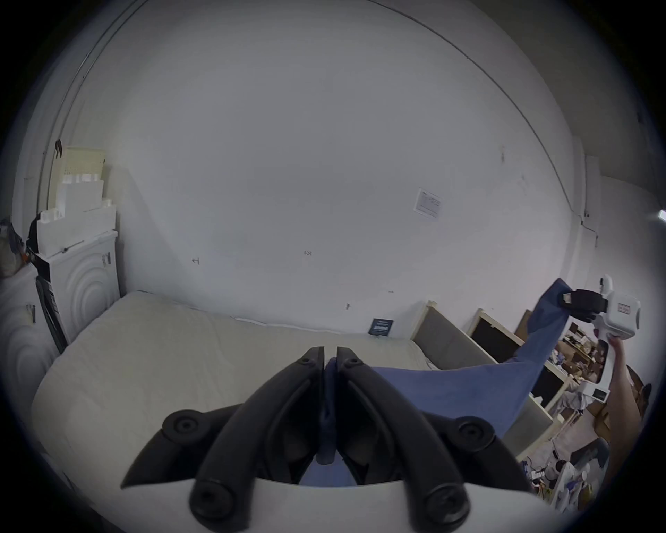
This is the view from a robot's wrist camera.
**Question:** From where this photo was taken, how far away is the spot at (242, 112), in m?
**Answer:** ~0.759 metres.

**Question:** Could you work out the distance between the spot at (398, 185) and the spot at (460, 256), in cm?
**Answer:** ~78.7 centimetres.

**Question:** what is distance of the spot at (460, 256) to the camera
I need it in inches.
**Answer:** ~53.3 inches.

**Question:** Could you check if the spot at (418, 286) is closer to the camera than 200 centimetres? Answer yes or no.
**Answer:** Yes.

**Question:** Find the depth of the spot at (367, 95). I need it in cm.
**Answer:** ~85.9 centimetres.

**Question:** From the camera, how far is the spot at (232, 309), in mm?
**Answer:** ~1079 millimetres.

